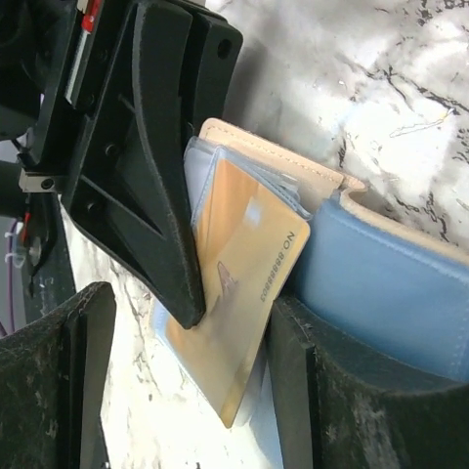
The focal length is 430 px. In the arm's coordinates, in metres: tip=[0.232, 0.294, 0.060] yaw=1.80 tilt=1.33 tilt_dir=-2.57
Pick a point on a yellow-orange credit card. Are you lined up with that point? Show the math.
Yellow-orange credit card: pixel (242, 283)
Going straight down, the gripper lands at: (283, 300)
Gap right in the picture: about 0.008 m, ignoring height (the point only appears left of the landing spot because of the viewpoint)
Gap up in the picture: about 0.003 m
Picture right, in the arm's axes = (cos(yaw), sin(yaw)) = (cos(1.80), sin(1.80)) = (-0.227, 0.974)
Picture up, in the arm's axes = (-sin(yaw), cos(yaw)) = (-0.974, -0.227)
Move = gap right * picture right + gap up * picture up = 0.008 * (-0.227, 0.974) + 0.003 * (-0.974, -0.227) = (-0.005, 0.007) m
Target = tip + move = (0.232, 0.294) + (-0.005, 0.007) = (0.227, 0.301) m
Length of the move = sqrt((-0.005)^2 + 0.007^2) = 0.009 m
Lined up (within 0.02 m)? 0.009 < 0.02, so yes
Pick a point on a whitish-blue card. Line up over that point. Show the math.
Whitish-blue card: pixel (203, 176)
Going straight down, the gripper lands at: (283, 300)
Gap right in the picture: about -0.002 m
Gap up in the picture: about 0.047 m
Picture right, in the arm's axes = (cos(yaw), sin(yaw)) = (cos(1.80), sin(1.80)) = (-0.227, 0.974)
Picture up, in the arm's axes = (-sin(yaw), cos(yaw)) = (-0.974, -0.227)
Move = gap right * picture right + gap up * picture up = -0.002 * (-0.227, 0.974) + 0.047 * (-0.974, -0.227) = (-0.045, -0.013) m
Target = tip + move = (0.232, 0.294) + (-0.045, -0.013) = (0.187, 0.281) m
Length of the move = sqrt((-0.045)^2 + (-0.013)^2) = 0.047 m
Lined up before the move (within 0.02 m)? 0.047 >= 0.02, so no
